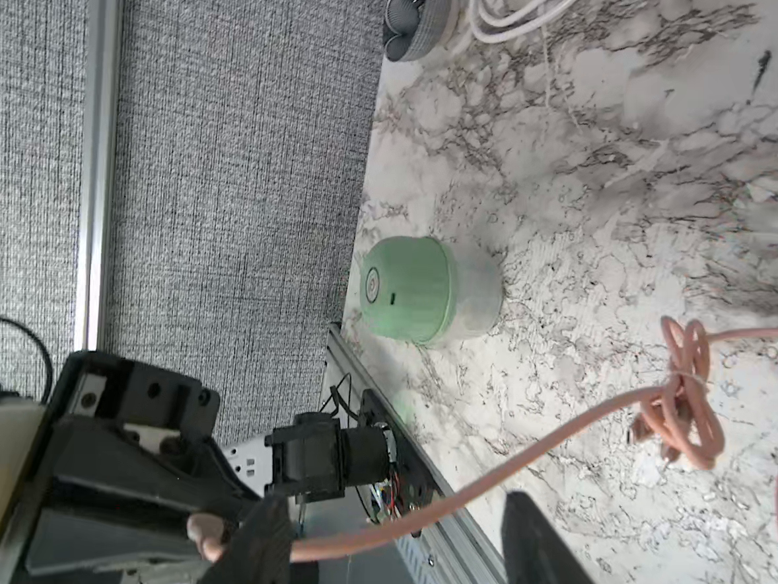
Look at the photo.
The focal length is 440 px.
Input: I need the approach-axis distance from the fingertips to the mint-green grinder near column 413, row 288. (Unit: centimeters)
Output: about 25.4 centimeters
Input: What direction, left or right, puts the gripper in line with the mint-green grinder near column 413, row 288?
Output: right
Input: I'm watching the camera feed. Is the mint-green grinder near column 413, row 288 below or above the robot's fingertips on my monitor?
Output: above
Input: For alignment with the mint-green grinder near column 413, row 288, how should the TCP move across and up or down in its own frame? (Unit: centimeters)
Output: right: 1.1 centimeters; down: 8.7 centimeters
